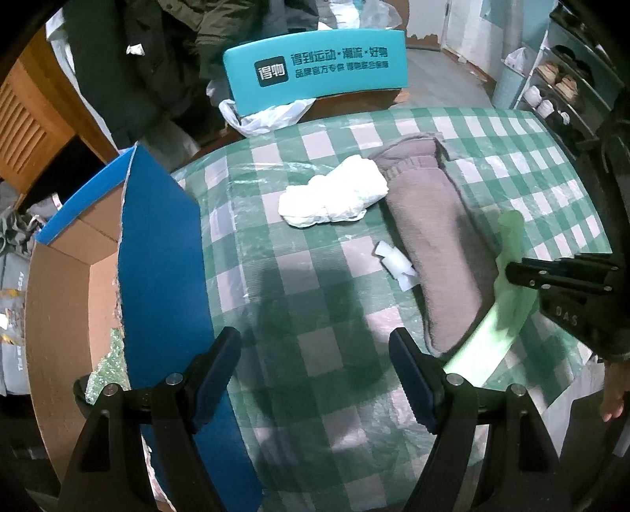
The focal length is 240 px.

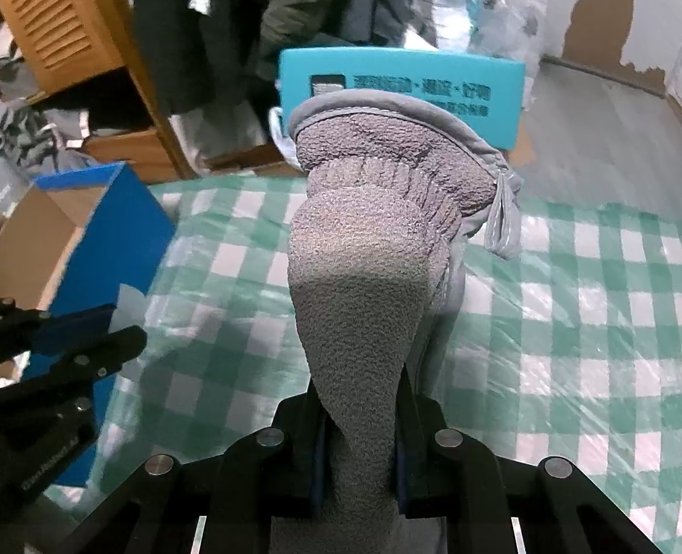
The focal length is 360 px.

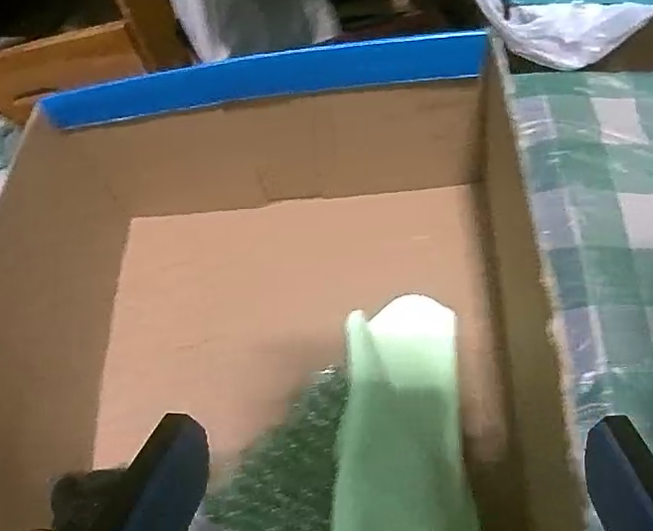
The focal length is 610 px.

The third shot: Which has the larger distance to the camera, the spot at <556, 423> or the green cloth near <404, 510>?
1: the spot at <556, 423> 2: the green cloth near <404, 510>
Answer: 2: the green cloth near <404, 510>
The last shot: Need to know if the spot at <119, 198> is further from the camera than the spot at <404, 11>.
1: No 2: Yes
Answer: 1: No
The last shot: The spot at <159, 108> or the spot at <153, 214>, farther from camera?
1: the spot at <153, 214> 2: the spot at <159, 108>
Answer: 1: the spot at <153, 214>
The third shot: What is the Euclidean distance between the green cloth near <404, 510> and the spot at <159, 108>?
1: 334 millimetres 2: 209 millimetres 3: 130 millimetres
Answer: 2: 209 millimetres
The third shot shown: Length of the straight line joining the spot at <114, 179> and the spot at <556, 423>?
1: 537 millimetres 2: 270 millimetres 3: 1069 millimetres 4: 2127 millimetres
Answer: 2: 270 millimetres
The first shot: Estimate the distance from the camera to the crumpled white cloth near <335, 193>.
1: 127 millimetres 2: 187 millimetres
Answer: 2: 187 millimetres
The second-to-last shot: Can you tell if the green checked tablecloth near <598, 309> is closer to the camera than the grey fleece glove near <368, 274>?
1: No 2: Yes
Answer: 1: No
